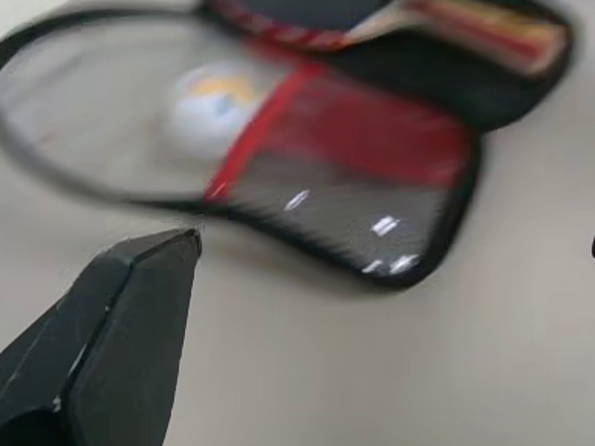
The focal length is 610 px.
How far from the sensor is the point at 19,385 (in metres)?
0.064

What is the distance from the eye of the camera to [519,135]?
1.001ft

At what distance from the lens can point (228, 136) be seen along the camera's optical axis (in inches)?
12.71

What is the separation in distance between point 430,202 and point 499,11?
14.0cm

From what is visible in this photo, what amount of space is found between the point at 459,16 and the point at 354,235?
0.512 feet

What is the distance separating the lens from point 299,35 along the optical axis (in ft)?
1.188

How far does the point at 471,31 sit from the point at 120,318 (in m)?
0.309

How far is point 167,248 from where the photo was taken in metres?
0.090

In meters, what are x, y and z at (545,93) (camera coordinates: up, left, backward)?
(0.069, -0.132, -0.309)

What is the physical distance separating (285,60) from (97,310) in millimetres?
309

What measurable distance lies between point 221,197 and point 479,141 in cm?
12.9

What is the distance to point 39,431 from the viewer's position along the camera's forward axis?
6.2 centimetres

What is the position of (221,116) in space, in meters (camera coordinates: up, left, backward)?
(0.056, 0.040, -0.321)

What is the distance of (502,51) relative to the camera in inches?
12.67

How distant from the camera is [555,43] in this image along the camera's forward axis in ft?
1.041

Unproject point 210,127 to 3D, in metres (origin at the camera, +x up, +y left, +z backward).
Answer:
(0.050, 0.045, -0.319)

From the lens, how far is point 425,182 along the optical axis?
0.910 feet
